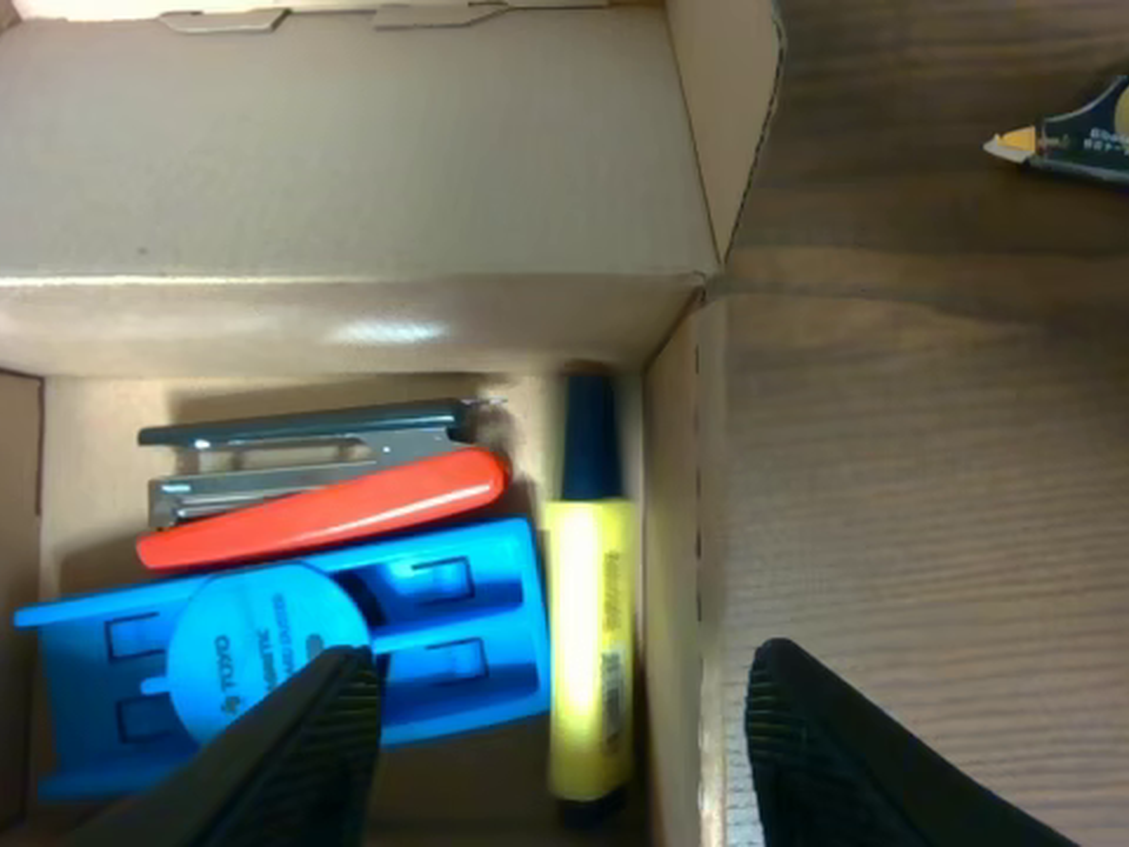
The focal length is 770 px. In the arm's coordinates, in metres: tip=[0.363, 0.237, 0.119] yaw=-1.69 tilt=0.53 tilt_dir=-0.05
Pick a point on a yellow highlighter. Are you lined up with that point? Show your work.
Yellow highlighter: pixel (593, 528)
Where the gripper would land: (575, 594)
Error right in the image ≈ 0.004 m
Error up in the image ≈ 0.017 m
Image right, in the arm's axes = (cos(yaw), sin(yaw)) = (cos(-1.69), sin(-1.69)) = (-0.119, -0.993)
Image up, in the arm's axes = (-sin(yaw), cos(yaw)) = (0.993, -0.119)
Move = error right × image right + error up × image up = 0.004 × (-0.119, -0.993) + 0.017 × (0.993, -0.119) = (0.016, -0.006) m
Target = tip + move = (0.363, 0.237) + (0.016, -0.006) = (0.379, 0.231) m
Distance to move = √(0.016² + (-0.006)²) = 0.017 m
Lined up (within 0.02 m)? 0.017 < 0.02, so yes
